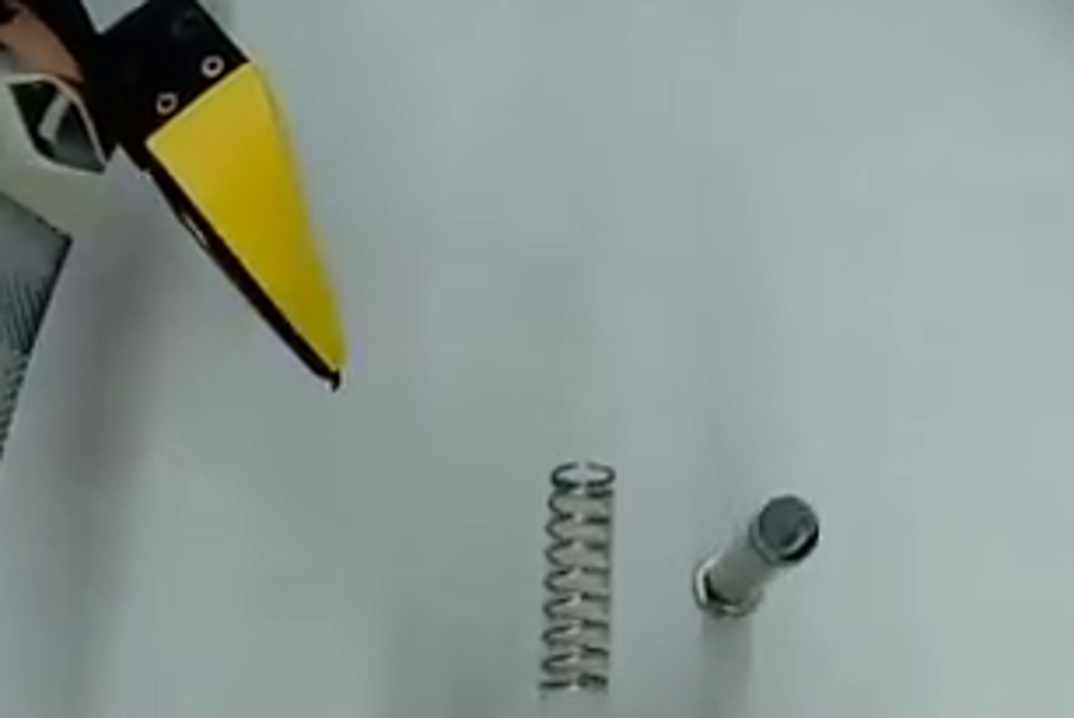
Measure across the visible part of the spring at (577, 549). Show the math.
Actual size: about 5.5 cm
Endpoints: (574, 688), (580, 464)
Size in the image = sqrt((580 - 574)^2 + (688 - 464)^2) = 224 px
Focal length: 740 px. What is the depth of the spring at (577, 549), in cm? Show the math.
Distance from the camera = focal length * actual size / size in the image = 740 * 5.5 / 224 = 18.2 cm
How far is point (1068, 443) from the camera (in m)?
0.190
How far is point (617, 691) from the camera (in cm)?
16.6
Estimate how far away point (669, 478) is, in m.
0.185
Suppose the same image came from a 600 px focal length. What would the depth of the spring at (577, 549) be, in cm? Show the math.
Distance from the camera = focal length * actual size / size in the image = 600 * 5.5 / 224 = 14.7 cm
